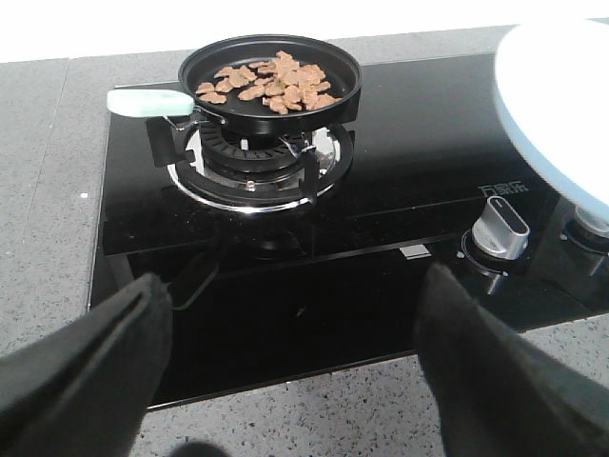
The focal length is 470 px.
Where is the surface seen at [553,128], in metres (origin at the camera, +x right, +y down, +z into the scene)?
(0.147, -0.047, 0.280)

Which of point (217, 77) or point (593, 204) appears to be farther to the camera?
point (217, 77)

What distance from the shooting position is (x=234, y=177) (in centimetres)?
42.1

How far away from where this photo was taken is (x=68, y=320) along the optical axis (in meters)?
0.33

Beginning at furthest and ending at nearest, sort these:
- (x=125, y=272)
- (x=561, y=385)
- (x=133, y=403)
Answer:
(x=125, y=272) > (x=133, y=403) > (x=561, y=385)

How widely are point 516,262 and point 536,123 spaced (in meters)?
0.14

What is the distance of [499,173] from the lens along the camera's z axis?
45.7 centimetres

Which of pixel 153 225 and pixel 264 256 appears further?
pixel 153 225

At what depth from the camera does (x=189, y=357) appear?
30.8cm

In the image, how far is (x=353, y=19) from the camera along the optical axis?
698 millimetres

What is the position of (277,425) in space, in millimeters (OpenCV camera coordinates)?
(-17, 130, 280)

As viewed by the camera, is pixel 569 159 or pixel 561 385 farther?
pixel 569 159

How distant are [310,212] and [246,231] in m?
0.06

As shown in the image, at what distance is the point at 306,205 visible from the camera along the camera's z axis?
1.376 ft

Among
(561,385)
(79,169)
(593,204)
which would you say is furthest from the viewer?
(79,169)

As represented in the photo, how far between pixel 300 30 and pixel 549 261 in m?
0.48

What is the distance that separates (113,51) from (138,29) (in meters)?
0.05

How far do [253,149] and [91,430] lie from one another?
0.37 m

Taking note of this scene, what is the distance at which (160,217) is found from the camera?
405mm

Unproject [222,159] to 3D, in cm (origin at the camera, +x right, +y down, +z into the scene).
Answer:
(-7.5, -4.3, 41.8)

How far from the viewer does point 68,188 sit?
435mm

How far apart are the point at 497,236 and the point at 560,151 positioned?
0.360ft

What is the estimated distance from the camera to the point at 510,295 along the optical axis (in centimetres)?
35.0
